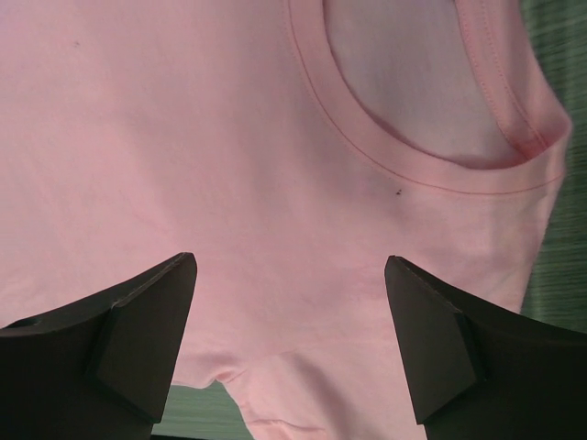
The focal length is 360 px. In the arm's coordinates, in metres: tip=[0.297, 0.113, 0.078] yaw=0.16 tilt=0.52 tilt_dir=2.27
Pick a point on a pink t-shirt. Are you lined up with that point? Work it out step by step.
Pink t-shirt: at (296, 142)
Spot straight below the gripper: (321, 206)
Offset right in the picture ~ -0.014 m
Offset up in the picture ~ 0.036 m
Picture right, in the arm's axes = (cos(yaw), sin(yaw)) = (cos(0.16), sin(0.16)) = (0.987, 0.159)
Picture up, in the arm's axes = (-sin(yaw), cos(yaw)) = (-0.159, 0.987)
Move = offset right * picture right + offset up * picture up = -0.014 * (0.987, 0.159) + 0.036 * (-0.159, 0.987) = (-0.020, 0.033) m
Target = tip + move = (0.297, 0.113) + (-0.020, 0.033) = (0.277, 0.146) m
Distance to move = sqrt((-0.020)**2 + 0.033**2) = 0.039 m
Lined up (within 0.02 m)? 0.039 >= 0.02, so no
